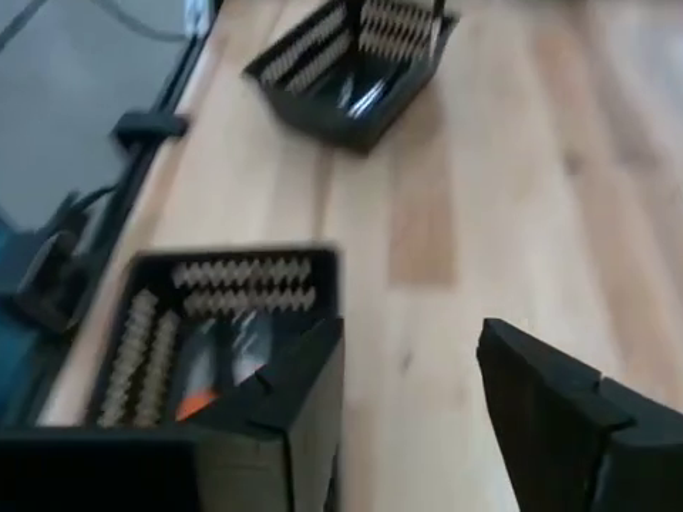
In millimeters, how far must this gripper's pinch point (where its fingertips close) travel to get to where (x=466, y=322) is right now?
178

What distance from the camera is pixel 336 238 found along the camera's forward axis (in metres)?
0.32

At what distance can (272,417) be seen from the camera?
2.43 inches

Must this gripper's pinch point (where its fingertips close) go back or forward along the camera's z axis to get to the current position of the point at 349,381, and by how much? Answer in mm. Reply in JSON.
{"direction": "forward", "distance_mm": 151}

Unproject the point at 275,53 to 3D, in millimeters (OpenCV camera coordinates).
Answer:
(-52, -160, 368)

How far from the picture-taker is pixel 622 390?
0.07 meters

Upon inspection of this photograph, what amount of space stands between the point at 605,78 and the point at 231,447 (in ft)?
1.55

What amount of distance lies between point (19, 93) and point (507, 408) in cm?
242.9

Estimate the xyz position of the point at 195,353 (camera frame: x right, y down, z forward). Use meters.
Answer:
(-0.083, 0.056, 0.268)

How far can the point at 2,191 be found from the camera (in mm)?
1635

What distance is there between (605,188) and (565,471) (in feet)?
1.05

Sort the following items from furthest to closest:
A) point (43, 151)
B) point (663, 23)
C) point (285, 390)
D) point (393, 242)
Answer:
point (43, 151) → point (663, 23) → point (393, 242) → point (285, 390)

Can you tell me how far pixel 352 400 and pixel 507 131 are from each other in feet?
0.83

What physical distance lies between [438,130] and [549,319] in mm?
182

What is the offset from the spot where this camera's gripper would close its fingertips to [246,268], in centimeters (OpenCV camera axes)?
(-6.9, -1.3, 15.0)

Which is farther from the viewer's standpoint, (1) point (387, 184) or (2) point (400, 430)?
(1) point (387, 184)

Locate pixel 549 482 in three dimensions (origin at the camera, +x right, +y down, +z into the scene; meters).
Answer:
(0.033, 0.036, 0.070)

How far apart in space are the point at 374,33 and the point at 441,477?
0.38 metres

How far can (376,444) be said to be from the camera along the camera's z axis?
238mm

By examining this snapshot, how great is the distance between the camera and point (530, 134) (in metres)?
0.37

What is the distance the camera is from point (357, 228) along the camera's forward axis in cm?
32.3

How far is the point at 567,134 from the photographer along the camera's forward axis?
36.5cm

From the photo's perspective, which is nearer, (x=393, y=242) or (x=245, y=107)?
(x=393, y=242)

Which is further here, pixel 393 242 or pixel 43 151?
pixel 43 151

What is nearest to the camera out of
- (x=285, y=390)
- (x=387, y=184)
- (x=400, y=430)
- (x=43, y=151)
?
(x=285, y=390)

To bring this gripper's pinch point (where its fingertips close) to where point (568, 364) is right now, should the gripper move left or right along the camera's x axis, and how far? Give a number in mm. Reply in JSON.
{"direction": "right", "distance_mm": 21}

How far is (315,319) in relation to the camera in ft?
0.89
